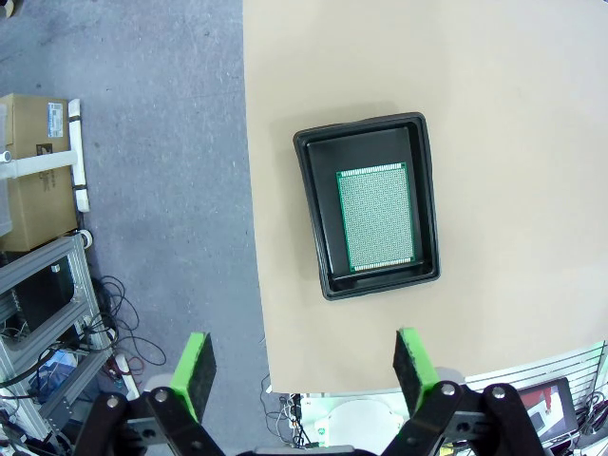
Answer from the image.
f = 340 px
Hmm, which would you say is smaller in real life, the black ESD tray at <387, 140> or the green board at <374, 194>?
A) the black ESD tray B) the green board
B
in the frame, does the black ESD tray at <387, 140> sit left or right of the cardboard box at <41, 199>?
A) left B) right
B
Moving the cardboard box at <41, 199> so it sits at the green board at <374, 194>: farther from the camera, or closer to the camera?
A) closer B) farther
A
